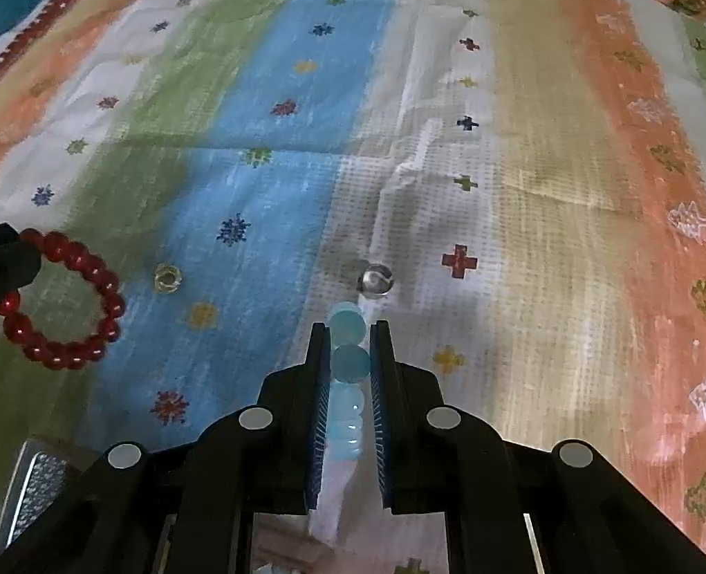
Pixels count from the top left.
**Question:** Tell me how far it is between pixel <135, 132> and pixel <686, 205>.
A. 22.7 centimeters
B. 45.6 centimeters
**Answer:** B

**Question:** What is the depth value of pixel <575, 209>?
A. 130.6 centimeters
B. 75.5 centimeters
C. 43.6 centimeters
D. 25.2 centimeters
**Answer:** D

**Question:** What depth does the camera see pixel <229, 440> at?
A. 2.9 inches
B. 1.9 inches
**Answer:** A

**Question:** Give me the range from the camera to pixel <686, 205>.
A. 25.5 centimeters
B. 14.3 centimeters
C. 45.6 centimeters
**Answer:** A

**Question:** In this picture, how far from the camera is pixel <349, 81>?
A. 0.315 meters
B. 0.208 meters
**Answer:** A

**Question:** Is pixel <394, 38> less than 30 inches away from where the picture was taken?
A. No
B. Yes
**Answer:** B

